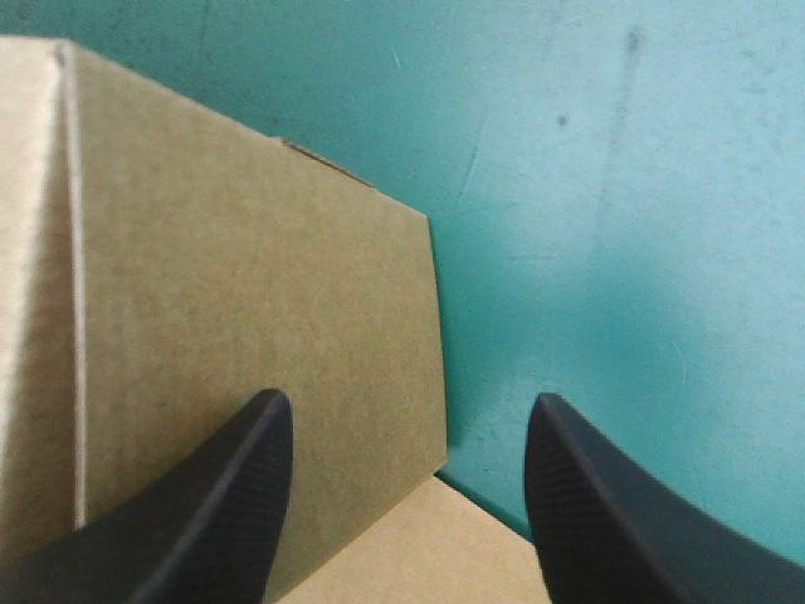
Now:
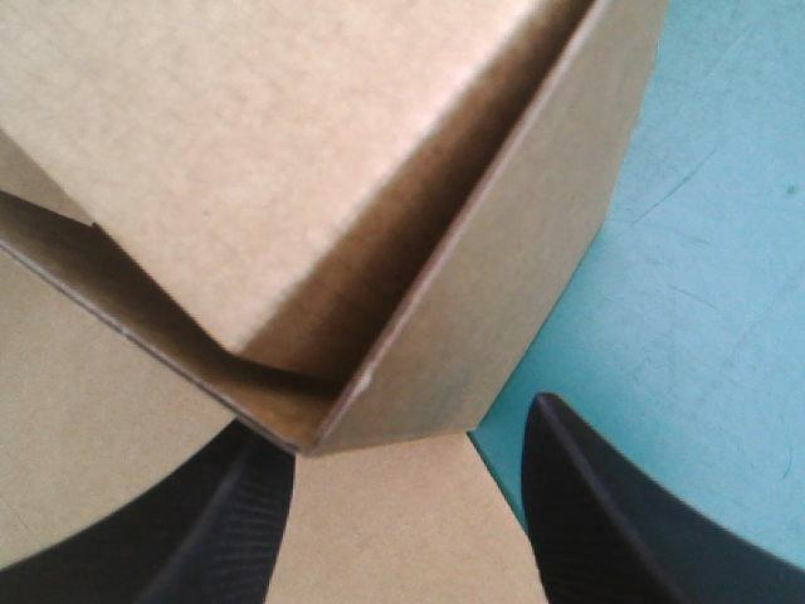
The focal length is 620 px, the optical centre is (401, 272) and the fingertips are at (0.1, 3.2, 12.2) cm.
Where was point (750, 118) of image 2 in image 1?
[499, 76]
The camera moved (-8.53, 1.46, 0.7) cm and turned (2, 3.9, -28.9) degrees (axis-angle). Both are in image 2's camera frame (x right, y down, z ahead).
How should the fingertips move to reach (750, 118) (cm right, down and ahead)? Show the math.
Match in image 1: (499, 76)
Lens distortion: small
With the camera's turn undone = (499, 76) rotated by (-2, -3.9, 28.9) degrees = (532, 161)
Shift in x = 532 − 750 = -218 px
Pixels from centre = 532 − 401 = 131 px
Depth = (focal length × move right − pixels from centre × move ahead) / shift = (620 × (-8.53) − 131 × 0.7) / (-218) = (-5288.6 − 91.7) / (-218) = -5380.3 / (-218) = 24.7 cm
Right of the camera ≈ 13.7 cm
Down from the camera ≈ -6.1 cm
Offset = (right, down, depth) − fingertips = (13.7, -6.1, 24.7) − (0.1, 3.2, 12.2) = (13.6, -9.3, 12.5) cm
Between the fingers? no
